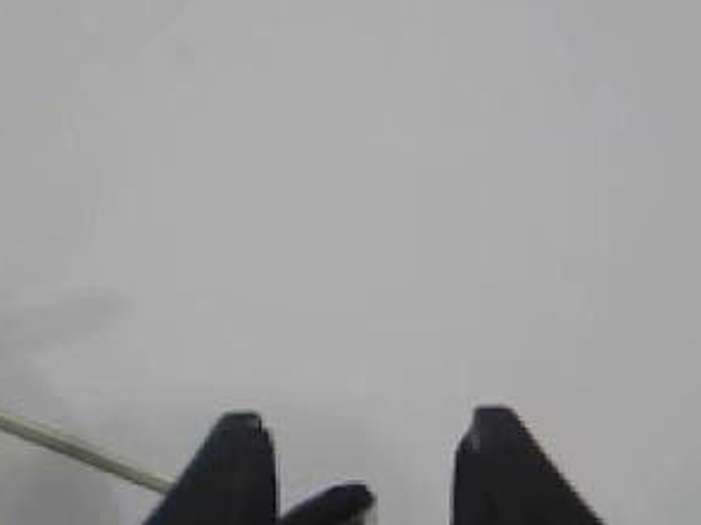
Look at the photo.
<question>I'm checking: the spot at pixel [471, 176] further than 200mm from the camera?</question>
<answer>yes</answer>
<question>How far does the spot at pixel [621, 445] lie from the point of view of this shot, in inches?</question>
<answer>12.2in</answer>
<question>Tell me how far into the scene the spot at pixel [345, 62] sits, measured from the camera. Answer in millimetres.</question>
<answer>425mm</answer>
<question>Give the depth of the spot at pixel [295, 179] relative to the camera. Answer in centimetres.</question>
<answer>37.9cm</answer>
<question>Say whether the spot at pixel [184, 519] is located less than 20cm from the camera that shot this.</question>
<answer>yes</answer>
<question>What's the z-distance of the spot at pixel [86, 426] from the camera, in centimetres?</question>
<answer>30.8cm</answer>
